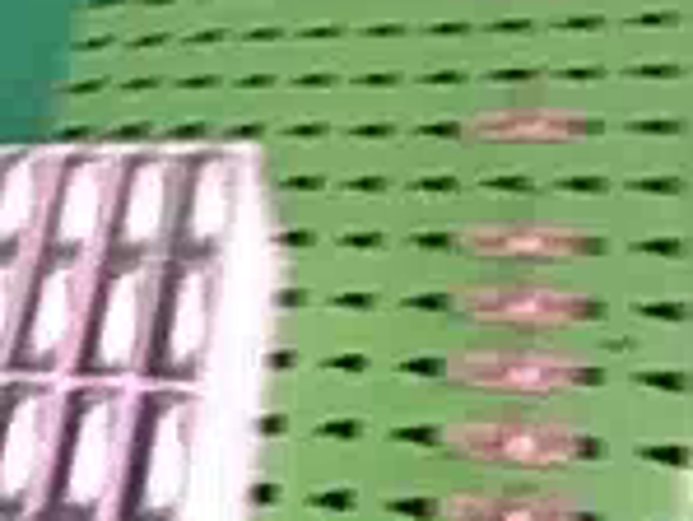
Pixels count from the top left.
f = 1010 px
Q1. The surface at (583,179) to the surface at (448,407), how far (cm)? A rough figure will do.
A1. approx 20 centimetres

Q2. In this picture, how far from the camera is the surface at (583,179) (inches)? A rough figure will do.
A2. Approximately 30 inches.

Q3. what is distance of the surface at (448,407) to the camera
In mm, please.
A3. I'd estimate 691 millimetres.

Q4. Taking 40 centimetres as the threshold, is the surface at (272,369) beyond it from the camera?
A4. yes

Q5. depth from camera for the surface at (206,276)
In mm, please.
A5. The surface at (206,276) sits about 571 millimetres away.

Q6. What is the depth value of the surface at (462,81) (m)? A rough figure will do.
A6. Looks like 0.83 metres.

